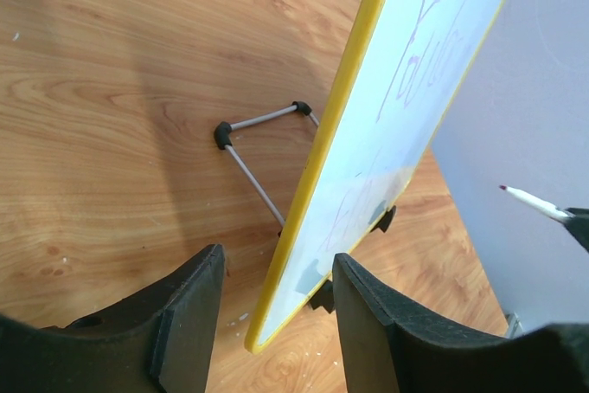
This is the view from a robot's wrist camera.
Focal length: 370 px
If this photo were mirrored left to right, would the white marker @ 551,211 end up on the left half?
A) no
B) yes
Answer:
B
Suppose a fan blew on the white marker @ 551,211 from the side that faces away from the centre of the picture. Which way would it get pushed, right or left?
A) left
B) right
Answer:
A
